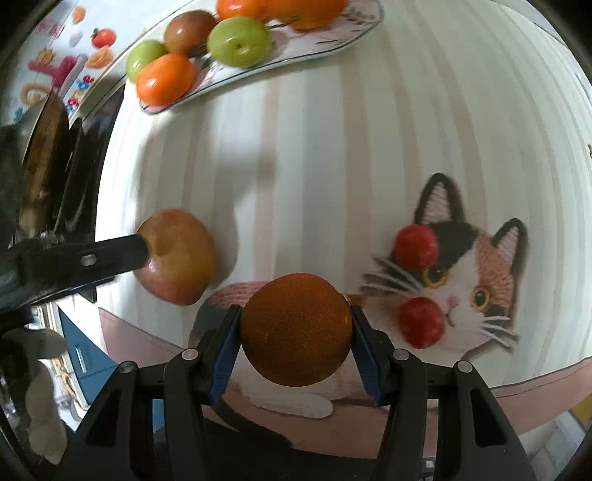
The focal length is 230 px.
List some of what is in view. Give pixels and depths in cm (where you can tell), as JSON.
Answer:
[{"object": "steel pan", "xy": [44, 148]}, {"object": "black cooktop", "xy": [80, 178]}, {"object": "embroidered calico cat", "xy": [463, 266], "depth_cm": 11.5}]

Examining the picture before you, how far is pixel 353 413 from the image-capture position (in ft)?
0.452

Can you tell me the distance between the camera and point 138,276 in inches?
5.12

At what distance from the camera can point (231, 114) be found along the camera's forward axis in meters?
0.168

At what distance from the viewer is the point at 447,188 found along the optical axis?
0.118 m

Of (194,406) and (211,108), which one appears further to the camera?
(211,108)

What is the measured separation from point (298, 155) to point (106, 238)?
0.287m

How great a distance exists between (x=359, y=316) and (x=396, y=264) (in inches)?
2.01

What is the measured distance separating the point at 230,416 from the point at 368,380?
0.178m

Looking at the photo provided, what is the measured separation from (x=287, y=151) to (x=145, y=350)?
0.874ft

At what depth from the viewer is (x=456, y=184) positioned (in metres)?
0.115

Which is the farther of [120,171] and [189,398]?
[120,171]

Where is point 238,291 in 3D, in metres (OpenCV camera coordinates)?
(-0.042, 0.029, 0.166)

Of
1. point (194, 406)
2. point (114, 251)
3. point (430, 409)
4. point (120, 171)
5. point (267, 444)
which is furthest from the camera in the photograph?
point (120, 171)

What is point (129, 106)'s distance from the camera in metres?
0.238

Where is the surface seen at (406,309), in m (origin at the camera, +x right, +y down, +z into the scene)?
(0.065, 0.033, 0.118)

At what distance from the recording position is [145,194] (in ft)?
0.675

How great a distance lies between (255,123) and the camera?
0.526 ft
